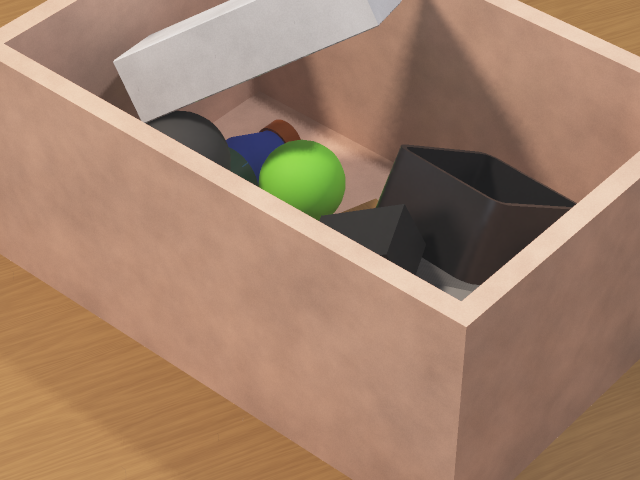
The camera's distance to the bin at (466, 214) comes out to 1.13 metres.
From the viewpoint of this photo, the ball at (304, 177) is 1.25 metres away.
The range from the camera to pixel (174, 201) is 1.14 metres.
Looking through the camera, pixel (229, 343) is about 1.17 metres away.
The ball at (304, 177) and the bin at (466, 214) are 0.15 metres apart.
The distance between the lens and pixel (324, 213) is 1.26 metres.
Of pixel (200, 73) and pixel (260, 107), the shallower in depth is pixel (200, 73).
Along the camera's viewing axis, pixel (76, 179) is 1.20 metres out.
